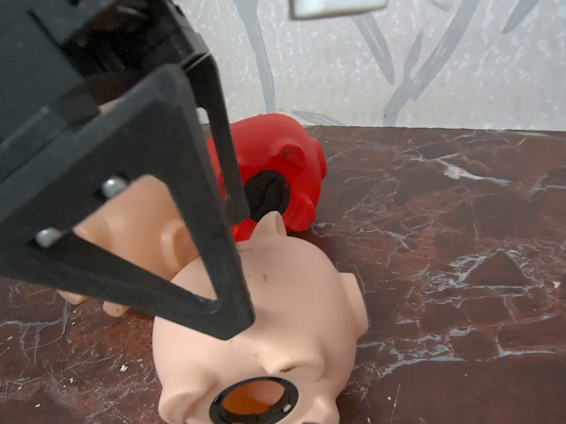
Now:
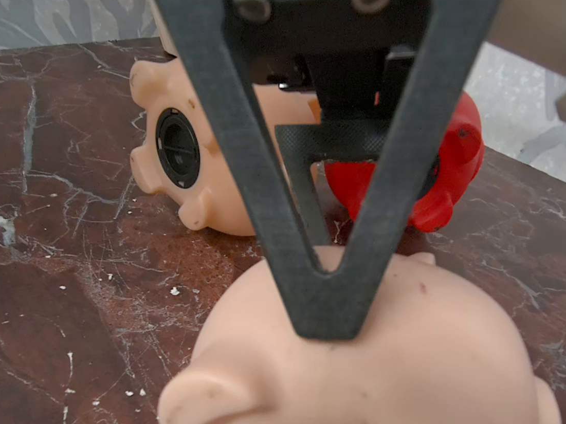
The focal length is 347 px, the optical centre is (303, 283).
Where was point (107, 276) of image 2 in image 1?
[69, 381]
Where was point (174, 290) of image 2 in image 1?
[122, 367]
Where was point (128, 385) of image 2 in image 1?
out of view
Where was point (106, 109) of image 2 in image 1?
hidden
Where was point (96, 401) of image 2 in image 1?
out of view
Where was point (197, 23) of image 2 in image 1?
moved
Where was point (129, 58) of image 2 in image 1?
hidden
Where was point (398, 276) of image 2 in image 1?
moved
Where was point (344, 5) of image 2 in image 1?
moved
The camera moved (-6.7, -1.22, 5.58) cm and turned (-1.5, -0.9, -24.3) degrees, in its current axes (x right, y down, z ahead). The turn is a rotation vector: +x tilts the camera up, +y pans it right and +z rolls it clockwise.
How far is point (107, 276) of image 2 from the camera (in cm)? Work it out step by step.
In image 1: (69, 381)
Lens distortion: small, but non-square pixels can throw off triangulation
Estimated depth ≈ 21.9 cm
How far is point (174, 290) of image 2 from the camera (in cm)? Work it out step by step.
In image 1: (122, 367)
Lens distortion: small, but non-square pixels can throw off triangulation
Estimated depth ≈ 21.9 cm
